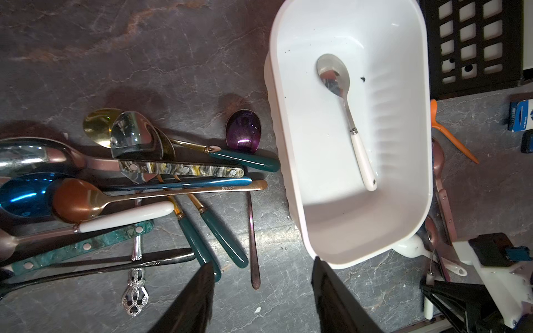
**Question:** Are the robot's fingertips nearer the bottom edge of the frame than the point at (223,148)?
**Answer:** yes

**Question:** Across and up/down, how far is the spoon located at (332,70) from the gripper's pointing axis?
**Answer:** 8.1 centimeters to the right and 8.2 centimeters up

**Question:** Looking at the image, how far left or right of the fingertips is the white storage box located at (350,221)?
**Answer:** 11.6 centimeters to the right

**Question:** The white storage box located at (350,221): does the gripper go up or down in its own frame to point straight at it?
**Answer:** down

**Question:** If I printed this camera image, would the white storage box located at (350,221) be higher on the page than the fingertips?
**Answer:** yes

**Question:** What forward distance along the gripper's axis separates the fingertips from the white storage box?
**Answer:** around 13.1 centimeters

